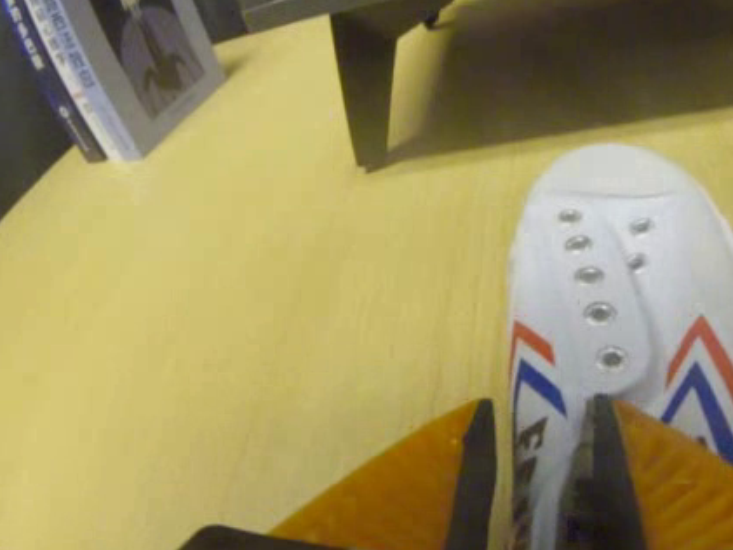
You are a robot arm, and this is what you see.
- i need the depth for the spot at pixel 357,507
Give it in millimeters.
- 108 millimeters
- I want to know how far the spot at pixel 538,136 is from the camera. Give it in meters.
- 0.300 meters
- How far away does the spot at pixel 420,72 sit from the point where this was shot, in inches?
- 16.0 inches
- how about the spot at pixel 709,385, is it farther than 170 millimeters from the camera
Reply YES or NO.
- NO
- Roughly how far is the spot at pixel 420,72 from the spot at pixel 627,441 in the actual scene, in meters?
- 0.363 meters
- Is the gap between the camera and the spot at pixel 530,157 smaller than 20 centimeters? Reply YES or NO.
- NO
